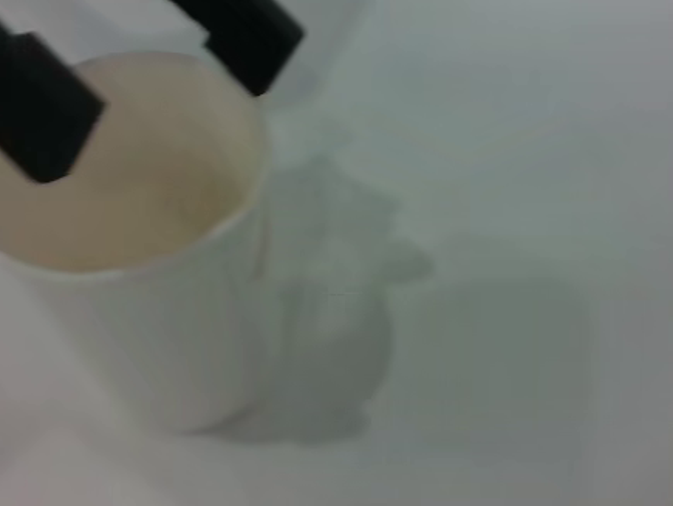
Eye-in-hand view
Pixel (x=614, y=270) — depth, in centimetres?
Estimated at 29.3 centimetres.
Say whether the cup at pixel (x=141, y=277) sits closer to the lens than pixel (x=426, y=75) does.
Yep.
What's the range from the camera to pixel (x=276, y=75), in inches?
About 8.3 inches from the camera.
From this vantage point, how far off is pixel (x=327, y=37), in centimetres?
38.4 centimetres from the camera.
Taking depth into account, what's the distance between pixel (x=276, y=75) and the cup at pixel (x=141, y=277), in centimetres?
5.4 centimetres
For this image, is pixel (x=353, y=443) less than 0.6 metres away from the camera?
Yep.
